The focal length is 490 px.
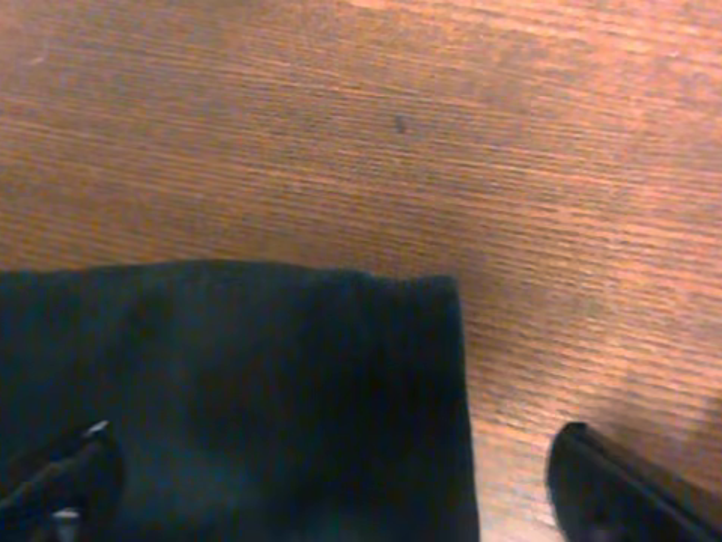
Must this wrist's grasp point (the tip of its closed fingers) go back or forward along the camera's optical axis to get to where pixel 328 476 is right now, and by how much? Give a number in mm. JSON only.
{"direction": "forward", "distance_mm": 28}

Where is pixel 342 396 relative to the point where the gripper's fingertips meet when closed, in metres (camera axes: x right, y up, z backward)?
(0.001, 0.003, -0.029)

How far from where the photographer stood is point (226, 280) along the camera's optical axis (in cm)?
12.9

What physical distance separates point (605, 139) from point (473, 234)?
0.142ft

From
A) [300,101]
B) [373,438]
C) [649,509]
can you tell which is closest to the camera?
[649,509]

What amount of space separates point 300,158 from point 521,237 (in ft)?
0.216

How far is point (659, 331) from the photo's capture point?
128mm

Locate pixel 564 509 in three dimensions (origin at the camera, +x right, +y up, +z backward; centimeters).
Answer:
(3.8, -4.4, -9.2)

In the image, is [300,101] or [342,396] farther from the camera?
[300,101]

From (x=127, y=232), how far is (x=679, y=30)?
0.166 meters

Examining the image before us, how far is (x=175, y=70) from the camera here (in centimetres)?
14.9

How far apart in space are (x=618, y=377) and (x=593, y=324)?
14mm

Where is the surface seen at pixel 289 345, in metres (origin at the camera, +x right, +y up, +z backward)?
(-0.019, -0.019, -0.126)

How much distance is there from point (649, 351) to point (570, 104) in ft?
0.224

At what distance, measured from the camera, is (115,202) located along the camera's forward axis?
147 millimetres

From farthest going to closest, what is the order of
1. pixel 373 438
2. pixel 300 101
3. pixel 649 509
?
pixel 300 101, pixel 373 438, pixel 649 509

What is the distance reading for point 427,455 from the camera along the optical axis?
122 millimetres

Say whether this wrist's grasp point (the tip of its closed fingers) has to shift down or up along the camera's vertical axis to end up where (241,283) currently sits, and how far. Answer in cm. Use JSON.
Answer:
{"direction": "up", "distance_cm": 3.1}

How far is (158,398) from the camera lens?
0.419 feet

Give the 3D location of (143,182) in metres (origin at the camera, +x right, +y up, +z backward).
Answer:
(-0.067, 0.027, -0.147)

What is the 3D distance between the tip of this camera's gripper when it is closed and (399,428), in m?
0.032

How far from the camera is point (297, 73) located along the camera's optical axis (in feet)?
0.476

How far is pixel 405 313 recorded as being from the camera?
126 mm

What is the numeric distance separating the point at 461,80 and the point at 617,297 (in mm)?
72

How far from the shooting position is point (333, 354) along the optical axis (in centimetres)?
12.5

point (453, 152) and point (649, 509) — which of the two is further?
point (453, 152)

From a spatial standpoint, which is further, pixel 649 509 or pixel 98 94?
pixel 98 94
